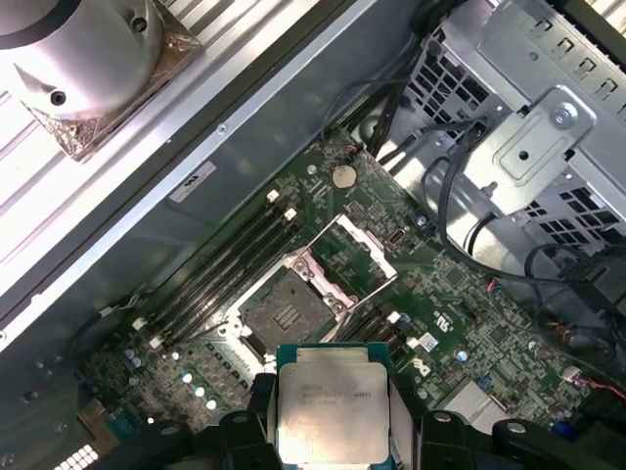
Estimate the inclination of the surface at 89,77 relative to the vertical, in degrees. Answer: 11 deg
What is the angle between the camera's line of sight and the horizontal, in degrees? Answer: 84 deg
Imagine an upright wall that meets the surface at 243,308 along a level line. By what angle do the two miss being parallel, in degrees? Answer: 83 deg
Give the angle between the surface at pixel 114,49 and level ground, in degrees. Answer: 80 deg
